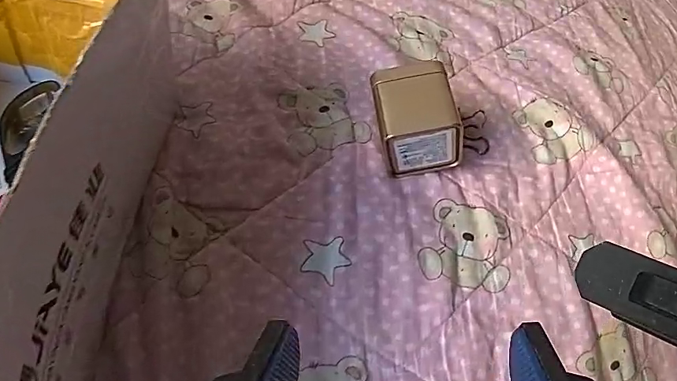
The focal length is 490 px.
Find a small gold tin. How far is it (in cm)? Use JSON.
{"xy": [416, 118], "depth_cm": 27.1}
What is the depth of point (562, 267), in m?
0.30
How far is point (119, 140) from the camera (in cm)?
19.7
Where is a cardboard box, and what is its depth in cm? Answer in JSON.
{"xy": [49, 240], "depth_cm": 14.3}
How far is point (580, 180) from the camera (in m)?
0.35
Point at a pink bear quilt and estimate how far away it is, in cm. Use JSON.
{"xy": [561, 223], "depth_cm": 31.8}
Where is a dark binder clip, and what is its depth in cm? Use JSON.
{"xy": [477, 133], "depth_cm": 34.2}
